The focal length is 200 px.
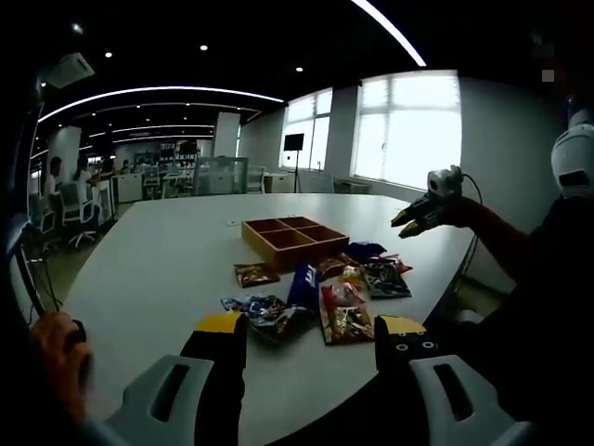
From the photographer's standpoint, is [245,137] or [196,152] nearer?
[196,152]

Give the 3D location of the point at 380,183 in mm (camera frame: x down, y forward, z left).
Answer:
(-624, 2680, -1054)

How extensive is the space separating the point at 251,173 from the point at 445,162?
3.021m

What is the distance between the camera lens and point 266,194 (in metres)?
1.243

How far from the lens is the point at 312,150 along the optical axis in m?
3.742

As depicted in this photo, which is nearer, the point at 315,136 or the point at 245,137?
the point at 315,136

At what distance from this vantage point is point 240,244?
1.538 ft

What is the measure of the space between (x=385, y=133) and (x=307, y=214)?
2414 mm

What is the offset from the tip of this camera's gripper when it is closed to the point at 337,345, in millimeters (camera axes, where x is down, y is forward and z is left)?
(98, 85, -39)

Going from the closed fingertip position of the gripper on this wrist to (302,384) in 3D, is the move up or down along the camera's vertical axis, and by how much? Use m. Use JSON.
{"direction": "down", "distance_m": 0.111}

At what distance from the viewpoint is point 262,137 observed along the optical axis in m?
5.108

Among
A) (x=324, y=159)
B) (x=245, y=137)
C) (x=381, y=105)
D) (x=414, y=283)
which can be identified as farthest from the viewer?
(x=245, y=137)

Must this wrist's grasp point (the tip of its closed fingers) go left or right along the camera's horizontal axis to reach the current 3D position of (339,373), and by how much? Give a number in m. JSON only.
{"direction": "right", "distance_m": 0.037}

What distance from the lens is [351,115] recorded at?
9.410 feet

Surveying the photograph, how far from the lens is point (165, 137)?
14.592 ft

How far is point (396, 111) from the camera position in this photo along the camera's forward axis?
228.2 centimetres

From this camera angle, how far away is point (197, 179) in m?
1.279

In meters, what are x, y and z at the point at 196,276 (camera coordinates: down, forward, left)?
(0.092, 0.307, 0.205)

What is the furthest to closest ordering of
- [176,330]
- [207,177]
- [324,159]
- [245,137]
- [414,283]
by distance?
[245,137] > [324,159] > [207,177] > [414,283] > [176,330]

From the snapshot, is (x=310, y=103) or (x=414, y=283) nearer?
(x=414, y=283)

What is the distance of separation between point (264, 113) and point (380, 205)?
16.894 feet

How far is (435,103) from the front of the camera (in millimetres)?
1786

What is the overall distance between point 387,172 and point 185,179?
3751 mm

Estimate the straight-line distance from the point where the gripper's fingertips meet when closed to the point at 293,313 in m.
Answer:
0.101

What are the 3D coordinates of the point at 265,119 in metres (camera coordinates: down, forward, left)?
(-3.060, 4.917, 1.213)

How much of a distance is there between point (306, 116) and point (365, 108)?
151.1cm

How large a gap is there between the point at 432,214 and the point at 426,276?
0.490ft
